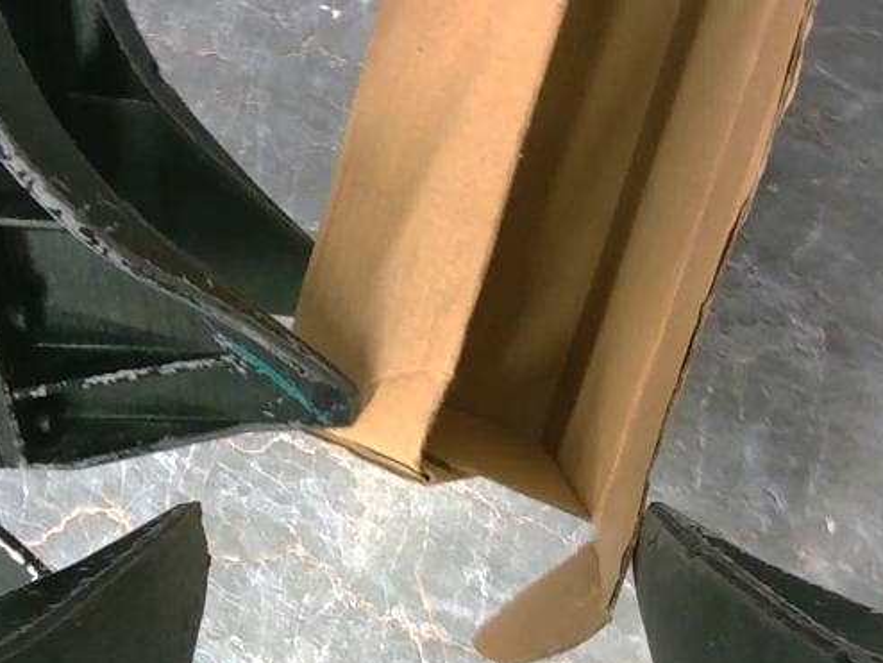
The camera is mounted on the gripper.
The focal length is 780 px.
How far ahead, along the approach direction, is the box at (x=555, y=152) from the gripper fingers?
A. 5 cm
B. 7 cm
C. 15 cm
D. 10 cm
C
The box: left or right of the hand?
A. right
B. left
A
